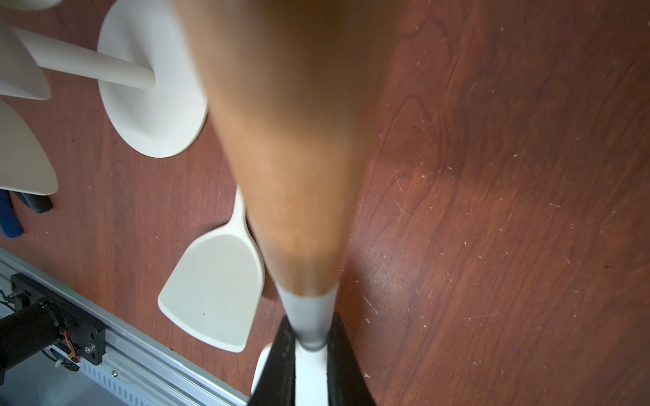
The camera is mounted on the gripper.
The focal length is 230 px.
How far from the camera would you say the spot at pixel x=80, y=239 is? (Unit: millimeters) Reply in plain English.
From where the picture was taken, the spot at pixel x=80, y=239 is about 307 millimeters away.
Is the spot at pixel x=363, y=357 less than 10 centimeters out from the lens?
no
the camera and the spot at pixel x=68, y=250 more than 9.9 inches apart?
yes
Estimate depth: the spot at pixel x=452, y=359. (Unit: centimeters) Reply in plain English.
Relative to the camera, the spot at pixel x=452, y=359 sits at a depth of 19.2 centimeters.
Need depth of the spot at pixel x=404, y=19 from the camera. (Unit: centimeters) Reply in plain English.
The depth of the spot at pixel x=404, y=19 is 15.0 centimeters.
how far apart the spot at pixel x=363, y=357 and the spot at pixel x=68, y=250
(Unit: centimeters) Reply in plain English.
Measured in 3D, the distance from the spot at pixel x=363, y=357 to the spot at pixel x=68, y=250 is 41.1 centimeters.
